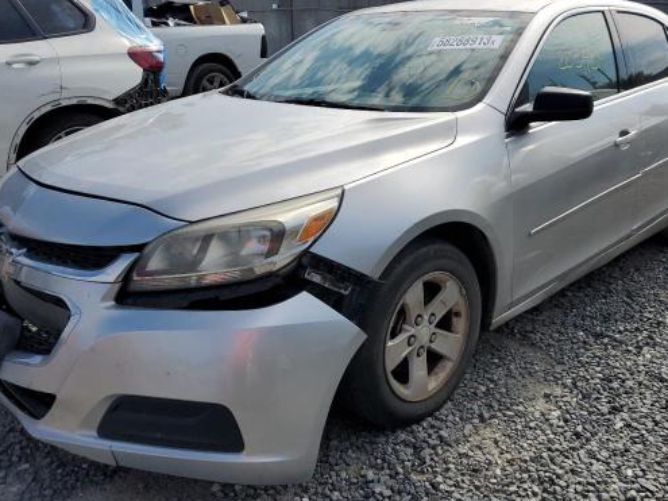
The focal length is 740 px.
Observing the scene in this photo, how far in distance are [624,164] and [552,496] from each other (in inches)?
69.1

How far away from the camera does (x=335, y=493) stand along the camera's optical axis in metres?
2.41

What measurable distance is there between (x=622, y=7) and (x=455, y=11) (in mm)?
1076

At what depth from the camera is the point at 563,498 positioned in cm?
237

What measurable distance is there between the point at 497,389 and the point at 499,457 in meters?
0.46

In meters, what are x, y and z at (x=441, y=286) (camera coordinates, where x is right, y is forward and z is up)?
(0.39, 2.65, -0.13)

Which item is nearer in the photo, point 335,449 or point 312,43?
point 335,449

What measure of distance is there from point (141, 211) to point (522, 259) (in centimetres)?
153

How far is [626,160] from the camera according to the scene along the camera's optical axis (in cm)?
349

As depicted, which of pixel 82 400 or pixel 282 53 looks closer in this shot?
pixel 82 400

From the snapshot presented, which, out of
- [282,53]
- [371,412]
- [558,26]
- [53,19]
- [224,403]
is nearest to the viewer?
[224,403]

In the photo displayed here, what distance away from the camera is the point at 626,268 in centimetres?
431

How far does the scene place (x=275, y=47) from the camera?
17.0m

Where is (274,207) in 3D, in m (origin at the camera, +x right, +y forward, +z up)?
(-0.18, 2.23, 0.13)

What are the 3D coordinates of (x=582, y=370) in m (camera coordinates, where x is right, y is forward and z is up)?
(1.06, 3.16, -0.51)

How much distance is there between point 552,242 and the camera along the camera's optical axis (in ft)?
10.2

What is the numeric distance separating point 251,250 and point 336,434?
2.94 feet

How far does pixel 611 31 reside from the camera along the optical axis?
146 inches

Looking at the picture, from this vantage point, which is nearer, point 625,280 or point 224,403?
point 224,403

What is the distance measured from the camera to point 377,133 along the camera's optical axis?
2651mm

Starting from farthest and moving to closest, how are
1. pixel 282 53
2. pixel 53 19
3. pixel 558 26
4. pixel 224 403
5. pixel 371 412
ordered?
pixel 53 19 > pixel 282 53 > pixel 558 26 > pixel 371 412 > pixel 224 403

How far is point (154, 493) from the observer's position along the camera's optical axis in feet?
7.96

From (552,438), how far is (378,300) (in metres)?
0.92
